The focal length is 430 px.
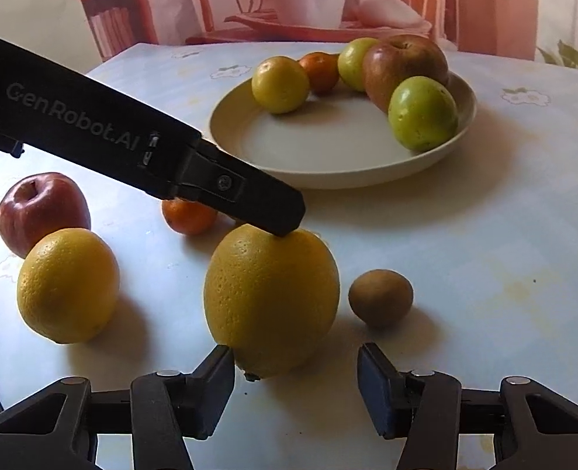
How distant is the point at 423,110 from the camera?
25.2 cm

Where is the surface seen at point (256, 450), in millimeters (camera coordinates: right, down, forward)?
(-13, 86, 160)

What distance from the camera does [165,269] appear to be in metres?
0.247

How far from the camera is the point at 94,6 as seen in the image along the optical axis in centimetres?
74.9

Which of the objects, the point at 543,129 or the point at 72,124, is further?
the point at 543,129

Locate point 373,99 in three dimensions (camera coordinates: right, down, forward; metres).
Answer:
(0.062, -0.101, 0.309)

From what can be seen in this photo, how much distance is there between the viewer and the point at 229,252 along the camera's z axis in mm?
143

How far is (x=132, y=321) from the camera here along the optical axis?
222 mm

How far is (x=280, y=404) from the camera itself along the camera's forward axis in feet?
0.571

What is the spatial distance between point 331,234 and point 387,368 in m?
0.141

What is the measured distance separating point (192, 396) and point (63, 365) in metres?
0.151

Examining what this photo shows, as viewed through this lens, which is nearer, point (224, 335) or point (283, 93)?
point (224, 335)

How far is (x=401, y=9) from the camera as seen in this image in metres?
0.526

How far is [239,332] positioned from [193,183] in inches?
1.91

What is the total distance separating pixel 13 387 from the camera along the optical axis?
199 millimetres

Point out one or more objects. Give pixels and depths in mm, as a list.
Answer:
- red apple (41, 211): 227 mm
- plate (316, 158): 296 mm

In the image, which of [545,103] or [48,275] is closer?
[48,275]

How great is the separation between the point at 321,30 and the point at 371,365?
594 mm
